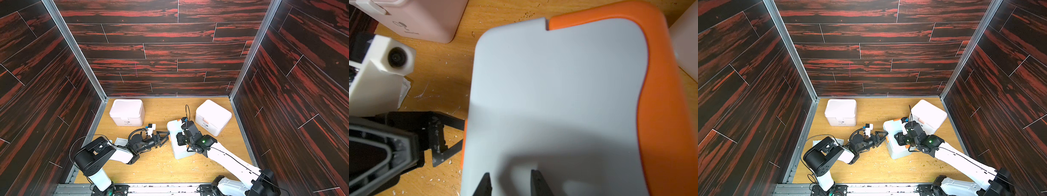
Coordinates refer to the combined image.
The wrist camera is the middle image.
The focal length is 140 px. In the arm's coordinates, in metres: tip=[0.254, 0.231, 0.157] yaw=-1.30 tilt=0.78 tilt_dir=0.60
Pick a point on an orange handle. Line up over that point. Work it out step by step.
Orange handle: pixel (667, 104)
Spot straight below the gripper: (509, 179)
Gap right in the picture ≈ 0.093 m
Gap up in the picture ≈ 0.044 m
Picture right, in the arm's axes = (cos(yaw), sin(yaw)) = (cos(-1.30), sin(-1.30)) = (0.267, -0.964)
Picture up, in the arm's axes = (-sin(yaw), cos(yaw)) = (0.964, 0.267)
Move = gap right × picture right + gap up × picture up = 0.093 × (0.267, -0.964) + 0.044 × (0.964, 0.267) = (0.067, -0.078) m
Target = tip + move = (0.254, 0.231) + (0.067, -0.078) = (0.321, 0.153) m
Distance to move = √(0.067² + (-0.078)²) = 0.103 m
Lined up before the move (within 0.02 m)? 0.103 ≥ 0.02, so no
